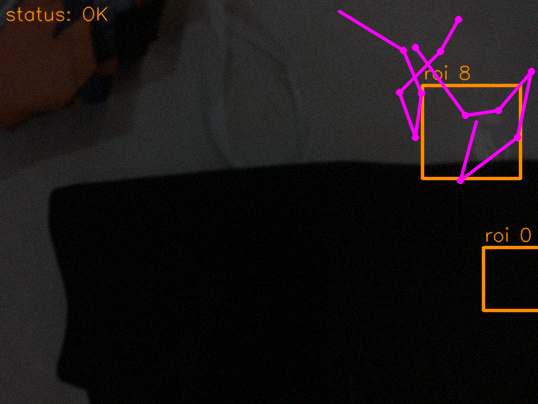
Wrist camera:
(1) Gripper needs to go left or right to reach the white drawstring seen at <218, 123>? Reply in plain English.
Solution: Measured against the claw, the white drawstring seen at <218, 123> lies left.
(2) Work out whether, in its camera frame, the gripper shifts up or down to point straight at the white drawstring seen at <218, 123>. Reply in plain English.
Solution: Per the wrist feed, pointing the jaws at the white drawstring seen at <218, 123> needs a move up.
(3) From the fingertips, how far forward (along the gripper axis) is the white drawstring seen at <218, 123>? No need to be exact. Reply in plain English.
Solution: The along-axis distance from the fingertips to the white drawstring seen at <218, 123> works out to 7cm.
